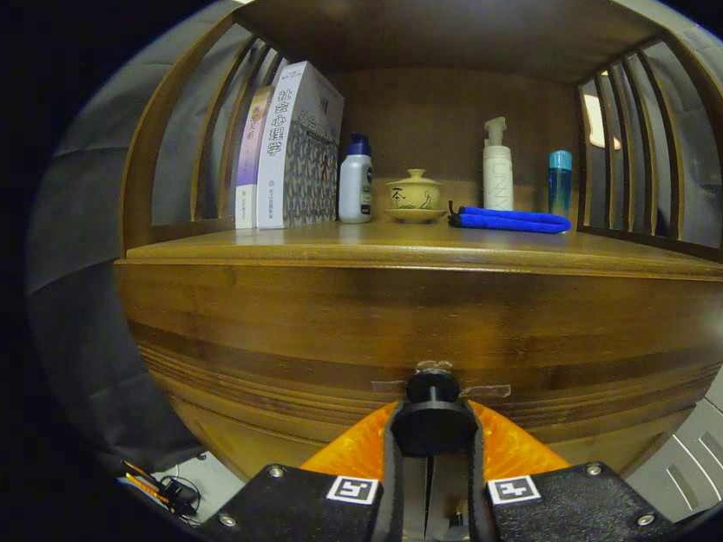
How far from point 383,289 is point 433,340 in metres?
0.039

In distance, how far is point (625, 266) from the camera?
0.101 meters

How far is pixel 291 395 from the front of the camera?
0.164 metres

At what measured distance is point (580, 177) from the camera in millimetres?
357

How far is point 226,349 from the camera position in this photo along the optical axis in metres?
0.170

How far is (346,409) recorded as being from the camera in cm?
15.6

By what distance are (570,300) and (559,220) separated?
20.3 cm

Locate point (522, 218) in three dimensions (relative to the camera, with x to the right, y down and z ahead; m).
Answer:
(0.174, -0.071, 0.274)

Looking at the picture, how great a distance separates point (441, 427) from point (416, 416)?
0.013 meters

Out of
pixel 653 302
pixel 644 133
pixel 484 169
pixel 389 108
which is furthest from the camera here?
pixel 389 108

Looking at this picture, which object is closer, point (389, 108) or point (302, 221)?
point (302, 221)

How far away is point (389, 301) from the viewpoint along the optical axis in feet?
0.444

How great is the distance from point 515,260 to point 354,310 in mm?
83

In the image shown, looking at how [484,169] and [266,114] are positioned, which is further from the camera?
[484,169]

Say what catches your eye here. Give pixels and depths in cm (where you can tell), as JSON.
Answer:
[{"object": "round dark knob", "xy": [433, 415], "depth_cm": 10.5}, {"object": "blue cap", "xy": [358, 146], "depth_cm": 33.3}, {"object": "wooden countertop", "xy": [426, 243]}, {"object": "white pump bottle", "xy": [498, 168], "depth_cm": 32.7}, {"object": "folded blue cloth", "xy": [510, 219], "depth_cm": 27.5}, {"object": "teal bottle", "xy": [560, 183], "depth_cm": 29.9}]

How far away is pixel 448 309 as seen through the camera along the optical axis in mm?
129

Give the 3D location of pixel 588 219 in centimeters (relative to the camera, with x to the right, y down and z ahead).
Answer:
(35.7, -10.6, 34.7)

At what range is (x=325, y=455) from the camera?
9.0 cm
